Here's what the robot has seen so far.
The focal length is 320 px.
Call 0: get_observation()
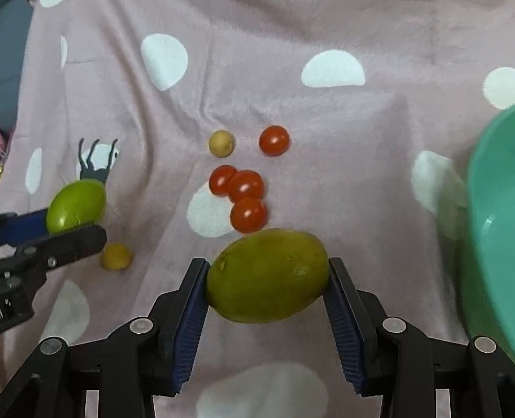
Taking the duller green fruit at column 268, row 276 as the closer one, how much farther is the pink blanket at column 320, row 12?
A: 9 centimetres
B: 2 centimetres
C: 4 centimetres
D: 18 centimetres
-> D
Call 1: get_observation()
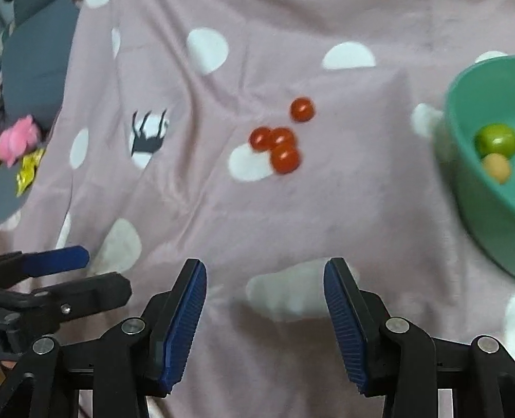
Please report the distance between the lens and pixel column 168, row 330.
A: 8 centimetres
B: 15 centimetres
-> A
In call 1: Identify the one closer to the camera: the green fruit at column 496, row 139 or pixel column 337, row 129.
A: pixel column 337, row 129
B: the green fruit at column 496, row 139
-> B
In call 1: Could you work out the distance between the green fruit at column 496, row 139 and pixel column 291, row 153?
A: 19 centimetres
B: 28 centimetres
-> A
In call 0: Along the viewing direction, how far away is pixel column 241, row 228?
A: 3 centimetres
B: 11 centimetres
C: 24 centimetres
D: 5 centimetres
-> C
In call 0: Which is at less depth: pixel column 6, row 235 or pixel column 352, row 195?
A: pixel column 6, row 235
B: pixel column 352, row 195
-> A
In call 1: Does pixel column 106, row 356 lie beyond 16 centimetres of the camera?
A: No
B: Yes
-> A
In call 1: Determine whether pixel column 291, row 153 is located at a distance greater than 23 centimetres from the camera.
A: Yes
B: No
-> A
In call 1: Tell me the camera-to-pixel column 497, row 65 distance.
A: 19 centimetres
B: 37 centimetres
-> A
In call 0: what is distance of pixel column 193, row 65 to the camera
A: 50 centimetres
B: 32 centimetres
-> B
